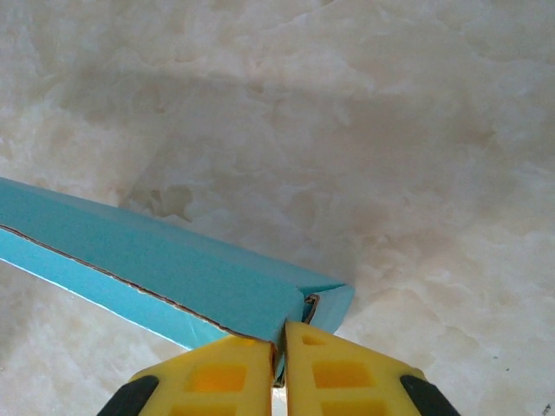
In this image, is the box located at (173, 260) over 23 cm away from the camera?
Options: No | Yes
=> No
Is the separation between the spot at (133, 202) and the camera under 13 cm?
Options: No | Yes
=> No
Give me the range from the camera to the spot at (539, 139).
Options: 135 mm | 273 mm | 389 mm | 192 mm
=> 192 mm
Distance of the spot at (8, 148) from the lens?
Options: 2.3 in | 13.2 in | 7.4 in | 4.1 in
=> 13.2 in
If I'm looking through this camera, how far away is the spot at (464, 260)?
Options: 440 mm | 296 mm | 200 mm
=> 200 mm
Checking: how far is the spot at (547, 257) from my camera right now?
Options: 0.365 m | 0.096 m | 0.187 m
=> 0.187 m
